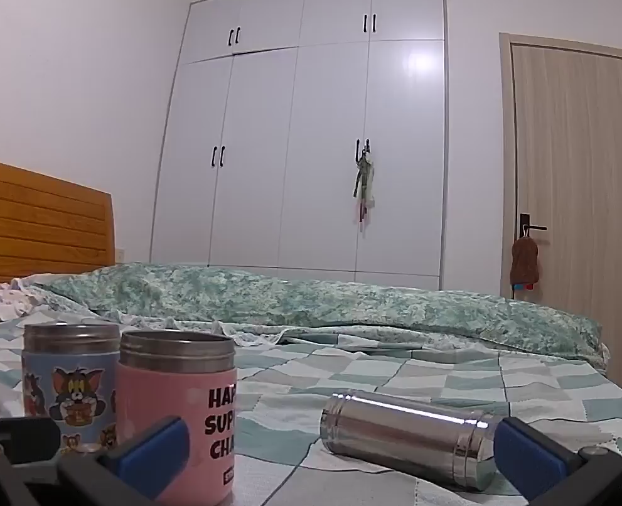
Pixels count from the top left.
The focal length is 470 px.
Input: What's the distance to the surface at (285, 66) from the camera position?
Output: 261cm
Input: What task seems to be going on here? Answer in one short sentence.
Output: A gripper seems to be handling or arranging cup-like containers on a bed.
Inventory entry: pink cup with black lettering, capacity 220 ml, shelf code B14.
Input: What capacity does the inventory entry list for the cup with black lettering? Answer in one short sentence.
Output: The listed capacity is 220 ml.
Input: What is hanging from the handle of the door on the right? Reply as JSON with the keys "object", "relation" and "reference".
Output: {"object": "reddish-brown hanging item", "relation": "hanging from", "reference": "door handle"}
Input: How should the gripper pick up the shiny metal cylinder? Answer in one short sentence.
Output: Grip it gently across its round middle, since it is smooth and could roll.
